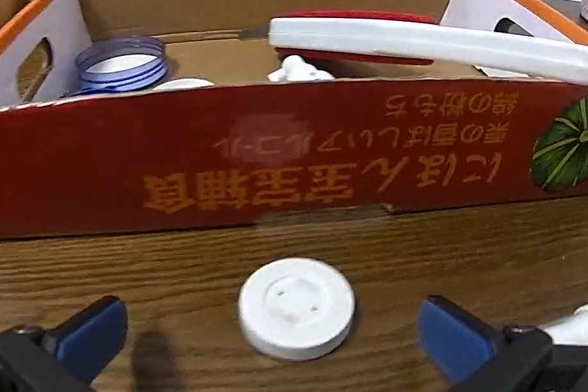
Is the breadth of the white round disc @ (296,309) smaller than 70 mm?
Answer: yes
